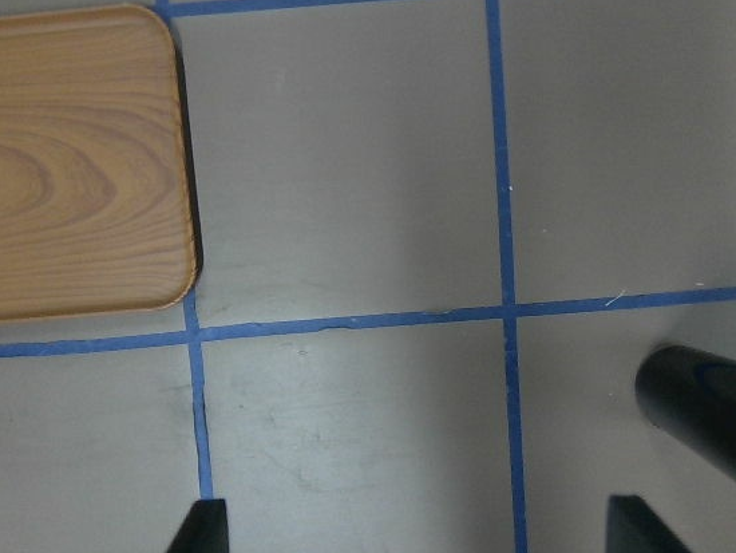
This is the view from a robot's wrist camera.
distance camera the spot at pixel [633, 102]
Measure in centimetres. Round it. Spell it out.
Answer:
Forty-six centimetres
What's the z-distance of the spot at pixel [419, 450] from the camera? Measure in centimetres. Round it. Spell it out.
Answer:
Forty-eight centimetres
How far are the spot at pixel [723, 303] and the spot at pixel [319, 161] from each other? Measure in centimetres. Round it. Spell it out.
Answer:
Thirty-three centimetres
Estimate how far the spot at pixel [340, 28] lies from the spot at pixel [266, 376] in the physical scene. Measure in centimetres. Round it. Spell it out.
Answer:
Twenty-seven centimetres
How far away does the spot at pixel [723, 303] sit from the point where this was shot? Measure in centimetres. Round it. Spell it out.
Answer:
Forty-seven centimetres
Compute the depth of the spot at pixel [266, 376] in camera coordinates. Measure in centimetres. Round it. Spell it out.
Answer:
Forty-seven centimetres
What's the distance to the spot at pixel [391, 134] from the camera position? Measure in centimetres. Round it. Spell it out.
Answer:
Forty-six centimetres
